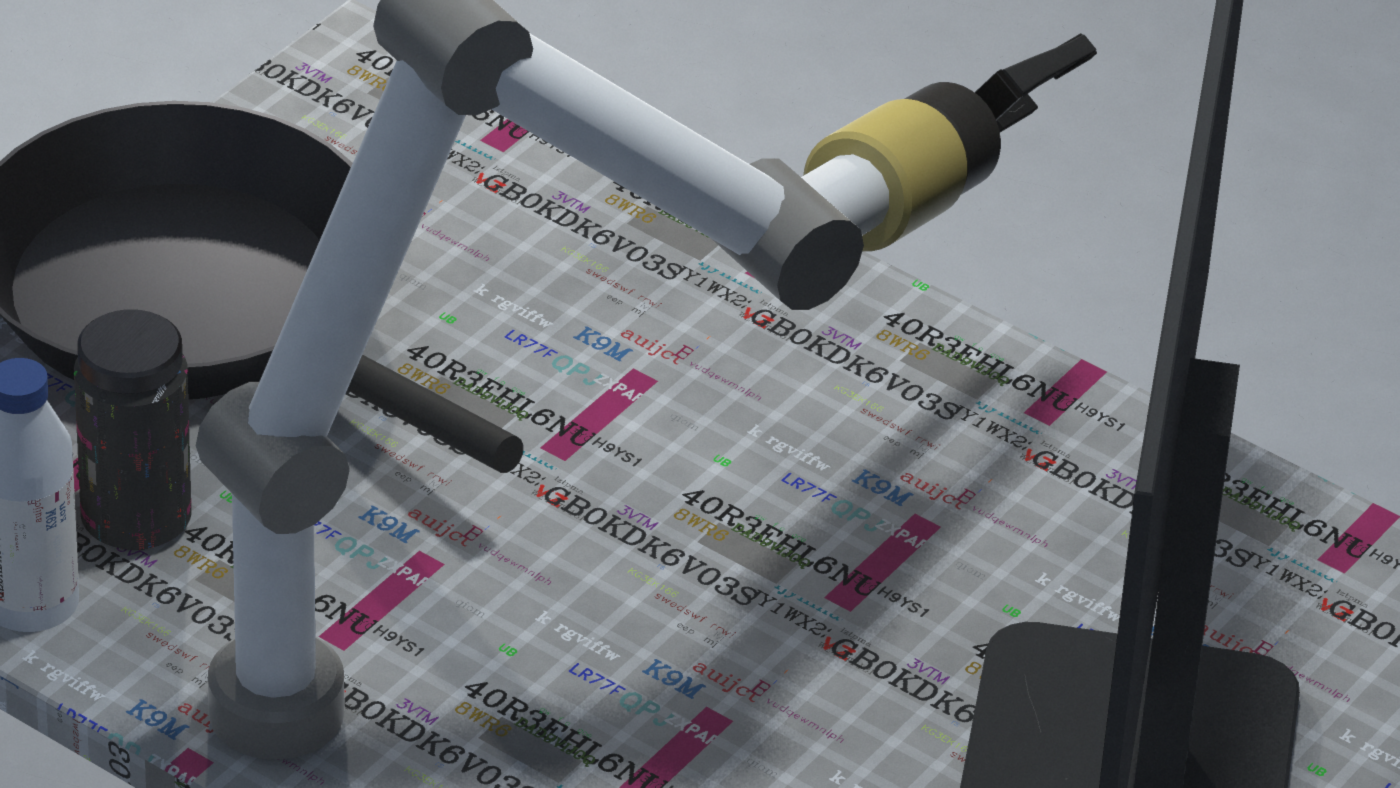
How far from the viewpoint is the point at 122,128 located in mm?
3308

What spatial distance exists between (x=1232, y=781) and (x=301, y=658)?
494 mm

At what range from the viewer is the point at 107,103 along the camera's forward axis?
4.429 meters

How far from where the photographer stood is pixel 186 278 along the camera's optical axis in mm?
3256

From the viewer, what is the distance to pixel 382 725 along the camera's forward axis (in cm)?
299.3

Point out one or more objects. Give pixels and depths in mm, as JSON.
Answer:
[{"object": "pan", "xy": [189, 247], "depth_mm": 3277}, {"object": "jar", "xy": [132, 430], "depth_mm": 3022}]

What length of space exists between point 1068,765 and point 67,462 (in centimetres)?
55.3

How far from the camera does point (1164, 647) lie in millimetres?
2868

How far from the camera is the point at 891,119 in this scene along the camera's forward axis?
292.7cm

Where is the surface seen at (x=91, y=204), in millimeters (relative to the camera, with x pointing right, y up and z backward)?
(-357, 111, -3303)

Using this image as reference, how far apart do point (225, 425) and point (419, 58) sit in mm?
233

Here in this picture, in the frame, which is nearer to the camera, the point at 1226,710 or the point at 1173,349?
the point at 1173,349

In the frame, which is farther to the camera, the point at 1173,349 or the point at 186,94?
the point at 186,94

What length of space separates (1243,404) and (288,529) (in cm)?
148.1

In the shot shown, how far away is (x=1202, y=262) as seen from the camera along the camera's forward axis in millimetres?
2870

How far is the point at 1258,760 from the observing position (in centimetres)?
298.4

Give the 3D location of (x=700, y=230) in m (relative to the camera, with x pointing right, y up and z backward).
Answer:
(0.000, 0.082, -2.840)

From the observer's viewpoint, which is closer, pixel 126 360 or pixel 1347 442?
pixel 126 360
